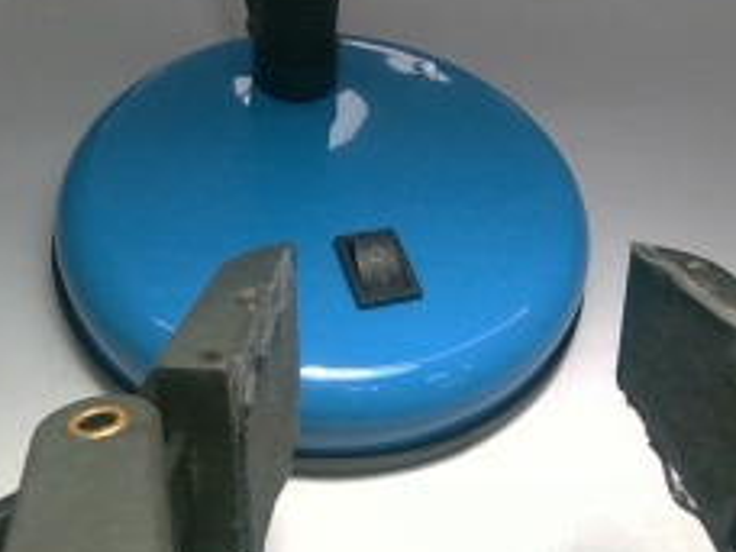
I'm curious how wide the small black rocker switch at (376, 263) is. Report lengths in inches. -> 0.5 in.
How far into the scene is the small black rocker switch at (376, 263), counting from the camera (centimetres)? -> 16.3 cm.
